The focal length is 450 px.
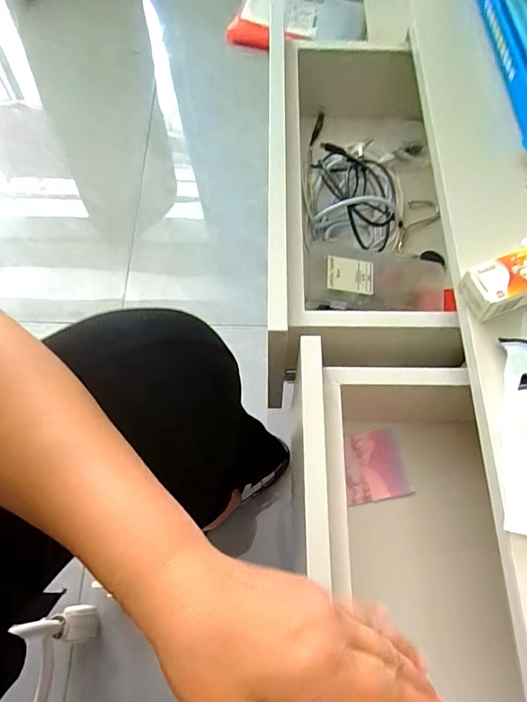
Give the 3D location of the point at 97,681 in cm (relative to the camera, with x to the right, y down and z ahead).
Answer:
(-23.5, 47.0, 57.1)

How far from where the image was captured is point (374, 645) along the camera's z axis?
19.0cm

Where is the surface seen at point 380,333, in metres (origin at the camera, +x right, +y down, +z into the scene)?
(0.117, -0.012, 0.447)

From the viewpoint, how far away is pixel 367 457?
46.5 cm

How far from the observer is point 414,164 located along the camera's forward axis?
722 millimetres

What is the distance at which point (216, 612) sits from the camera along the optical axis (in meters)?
0.179

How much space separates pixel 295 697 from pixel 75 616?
567 millimetres

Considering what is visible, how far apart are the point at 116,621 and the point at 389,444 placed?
483mm

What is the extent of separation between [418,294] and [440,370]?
0.169 metres

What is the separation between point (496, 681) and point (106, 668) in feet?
1.661

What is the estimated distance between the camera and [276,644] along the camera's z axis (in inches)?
6.67

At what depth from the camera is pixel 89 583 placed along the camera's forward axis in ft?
2.089

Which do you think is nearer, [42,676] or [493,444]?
[493,444]

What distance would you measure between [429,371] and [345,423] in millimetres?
112

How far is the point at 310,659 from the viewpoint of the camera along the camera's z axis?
0.166 m

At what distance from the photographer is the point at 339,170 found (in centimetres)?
69.7

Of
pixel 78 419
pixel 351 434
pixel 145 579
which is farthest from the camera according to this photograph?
pixel 351 434

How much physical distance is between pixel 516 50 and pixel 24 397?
50.4 centimetres

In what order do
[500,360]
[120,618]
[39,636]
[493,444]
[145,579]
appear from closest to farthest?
[145,579]
[493,444]
[500,360]
[39,636]
[120,618]

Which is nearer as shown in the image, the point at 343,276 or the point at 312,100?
the point at 343,276

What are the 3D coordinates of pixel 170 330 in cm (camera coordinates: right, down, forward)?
(-7.2, -1.1, 36.3)

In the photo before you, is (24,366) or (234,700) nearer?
(234,700)

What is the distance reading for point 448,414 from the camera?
0.477 metres
